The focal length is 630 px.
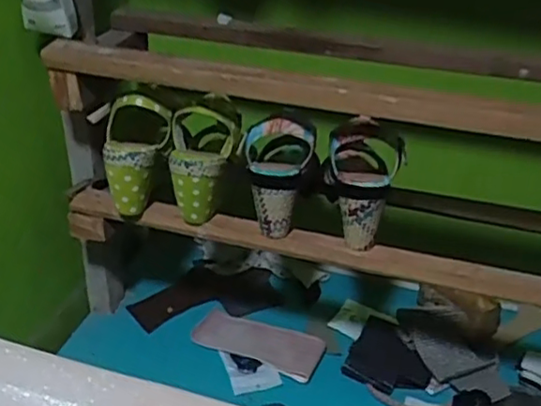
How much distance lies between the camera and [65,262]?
0.907 meters

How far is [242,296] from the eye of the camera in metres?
1.002

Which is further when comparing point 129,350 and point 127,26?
point 129,350

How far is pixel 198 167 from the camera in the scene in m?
0.690

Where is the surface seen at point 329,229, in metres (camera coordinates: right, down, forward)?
(0.075, 0.033, 0.799)

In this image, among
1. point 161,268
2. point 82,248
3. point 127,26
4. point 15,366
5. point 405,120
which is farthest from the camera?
point 161,268

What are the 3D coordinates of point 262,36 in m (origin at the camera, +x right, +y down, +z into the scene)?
(-0.009, -0.185, 0.701)

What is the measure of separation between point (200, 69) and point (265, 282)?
48.6 centimetres

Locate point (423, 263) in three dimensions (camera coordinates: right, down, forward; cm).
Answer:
(16.8, 6.6, 69.5)

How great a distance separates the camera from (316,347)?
91.0 cm

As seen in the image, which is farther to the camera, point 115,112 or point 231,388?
point 231,388

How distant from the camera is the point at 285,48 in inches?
28.81

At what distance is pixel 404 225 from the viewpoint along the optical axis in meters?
0.901

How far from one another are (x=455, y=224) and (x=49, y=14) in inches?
22.64

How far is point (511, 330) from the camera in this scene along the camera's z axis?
948mm

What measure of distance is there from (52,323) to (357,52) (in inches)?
23.19

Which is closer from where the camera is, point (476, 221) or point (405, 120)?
point (405, 120)

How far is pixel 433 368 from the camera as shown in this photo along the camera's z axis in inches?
34.26

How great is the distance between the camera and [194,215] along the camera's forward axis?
73.2 cm

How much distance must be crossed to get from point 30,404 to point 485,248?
0.667 metres

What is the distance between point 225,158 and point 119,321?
1.226 ft

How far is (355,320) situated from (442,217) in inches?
8.66

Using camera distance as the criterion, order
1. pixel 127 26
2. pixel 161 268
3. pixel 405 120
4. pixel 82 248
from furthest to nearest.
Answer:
1. pixel 161 268
2. pixel 82 248
3. pixel 127 26
4. pixel 405 120
